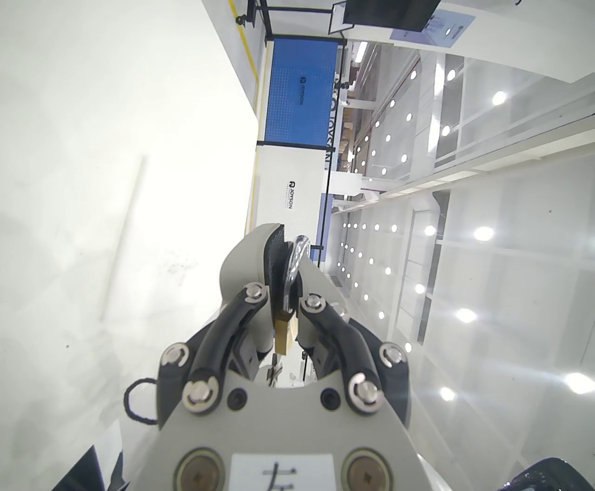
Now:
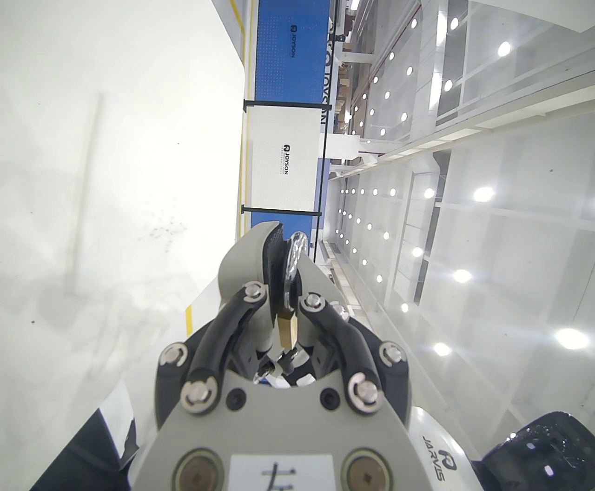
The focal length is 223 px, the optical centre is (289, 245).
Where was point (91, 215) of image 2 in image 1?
[126, 254]
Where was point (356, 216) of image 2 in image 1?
[358, 250]
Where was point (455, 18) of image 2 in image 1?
[452, 70]
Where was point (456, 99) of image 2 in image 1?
[454, 143]
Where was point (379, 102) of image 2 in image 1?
[380, 144]
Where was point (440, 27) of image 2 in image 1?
[438, 78]
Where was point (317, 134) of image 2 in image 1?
[321, 171]
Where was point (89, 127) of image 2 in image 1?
[133, 183]
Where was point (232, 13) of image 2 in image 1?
[248, 65]
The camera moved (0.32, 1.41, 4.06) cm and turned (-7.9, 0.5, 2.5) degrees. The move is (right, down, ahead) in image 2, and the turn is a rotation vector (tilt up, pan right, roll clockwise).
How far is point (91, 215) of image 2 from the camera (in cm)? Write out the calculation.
In image 1: (126, 254)
Lens distortion: too large to triangulate
Depth by eye ≈ 21.3 cm
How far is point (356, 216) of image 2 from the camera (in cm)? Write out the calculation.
In image 1: (358, 250)
Lens distortion: small
Corrected for the turn = (358, 250) rotated by (7.9, -0.5, -2.5) degrees = (356, 216)
Shift in x = 356 − 356 = 0 px, too small to triangulate
Depth by eye ≈ 880.8 cm
